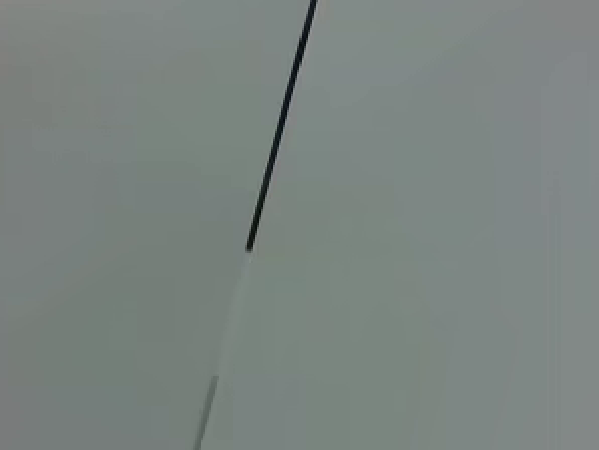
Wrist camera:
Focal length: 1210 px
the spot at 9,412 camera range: 72.2 cm
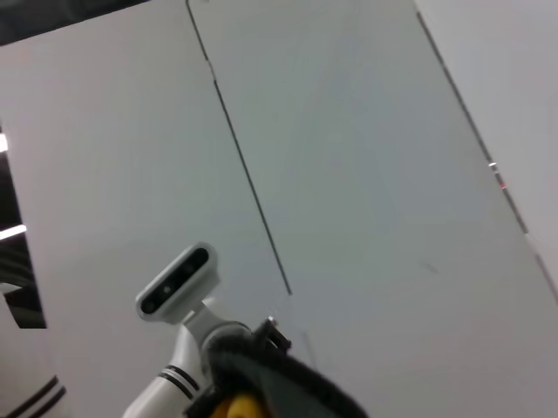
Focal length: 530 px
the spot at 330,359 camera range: 82.9 cm
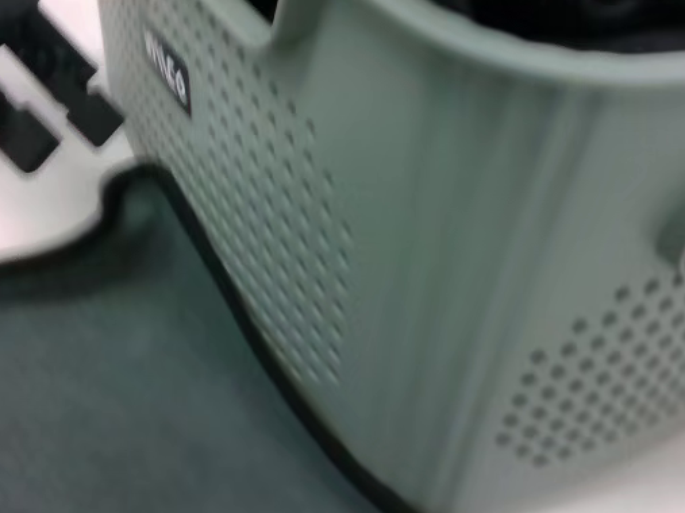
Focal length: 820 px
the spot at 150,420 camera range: 32.8 cm
